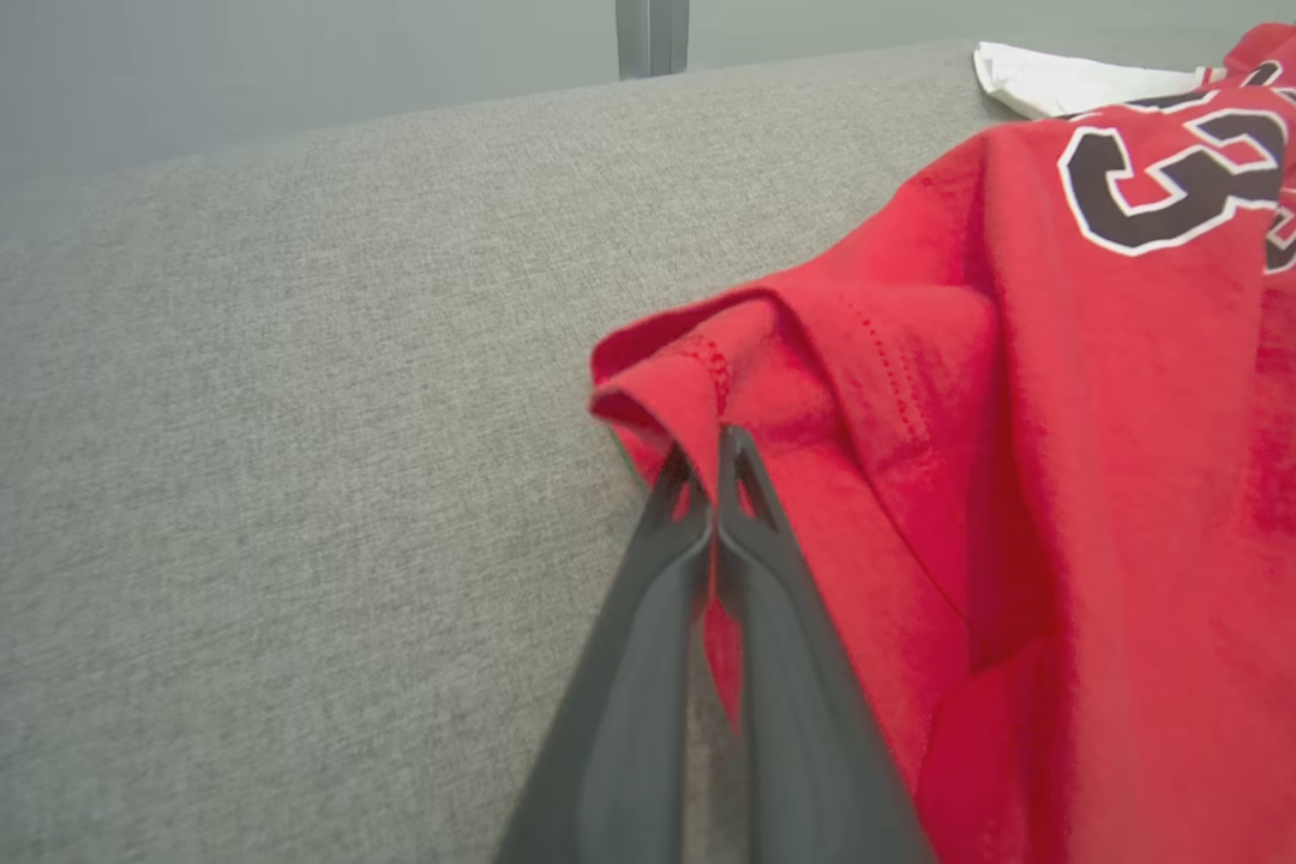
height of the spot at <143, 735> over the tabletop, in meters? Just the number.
0.000
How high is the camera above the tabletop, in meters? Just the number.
0.118
